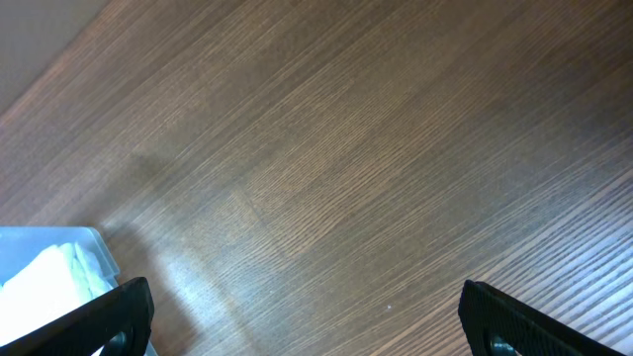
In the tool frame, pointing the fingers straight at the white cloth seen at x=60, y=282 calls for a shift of 25.6 centimetres left and 15.9 centimetres down.
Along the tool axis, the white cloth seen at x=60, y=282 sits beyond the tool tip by 17.3 centimetres.
